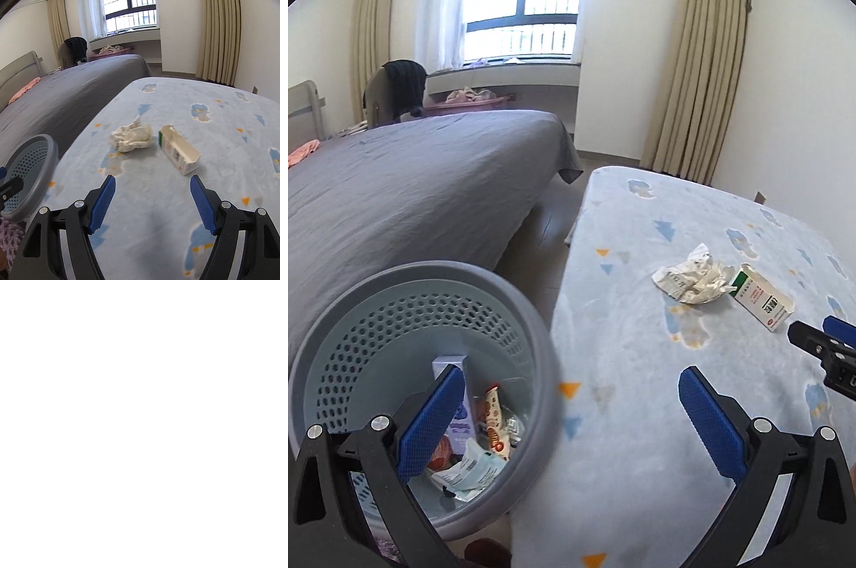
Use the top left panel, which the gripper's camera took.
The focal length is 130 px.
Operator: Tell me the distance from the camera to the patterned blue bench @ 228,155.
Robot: 0.205 metres
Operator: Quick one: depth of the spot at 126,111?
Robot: 0.343 metres
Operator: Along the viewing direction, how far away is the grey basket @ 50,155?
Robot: 0.243 metres
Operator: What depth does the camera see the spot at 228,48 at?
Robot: 1.050 metres
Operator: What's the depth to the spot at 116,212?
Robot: 0.167 metres
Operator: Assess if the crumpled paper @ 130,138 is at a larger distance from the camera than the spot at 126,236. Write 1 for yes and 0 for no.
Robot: 1
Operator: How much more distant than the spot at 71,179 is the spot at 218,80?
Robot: 1.187 metres
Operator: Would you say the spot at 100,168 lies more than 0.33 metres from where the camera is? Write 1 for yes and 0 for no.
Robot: 0
